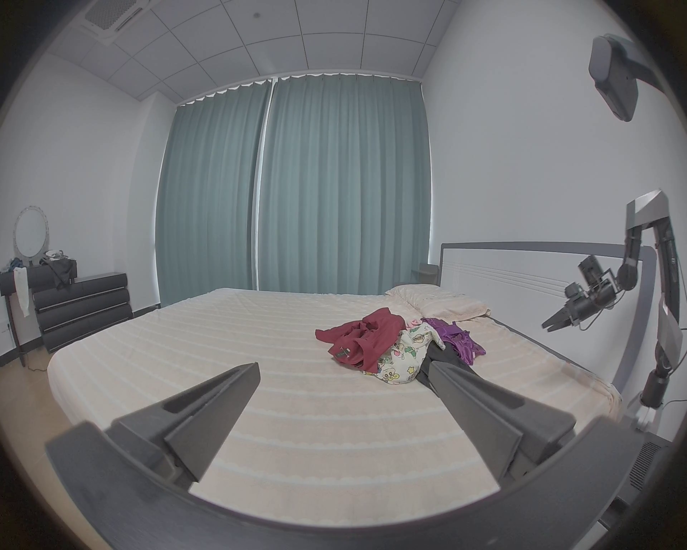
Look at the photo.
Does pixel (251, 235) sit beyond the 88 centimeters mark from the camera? yes
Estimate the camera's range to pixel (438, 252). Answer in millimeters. Roughly 1605 millimeters.
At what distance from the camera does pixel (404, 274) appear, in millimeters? Somewhere near 1877 millimeters.
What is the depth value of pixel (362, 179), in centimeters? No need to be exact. I'd estimate 171 centimeters.
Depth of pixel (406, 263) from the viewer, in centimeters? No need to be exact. Depth: 188 centimeters.
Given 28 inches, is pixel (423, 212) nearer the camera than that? no
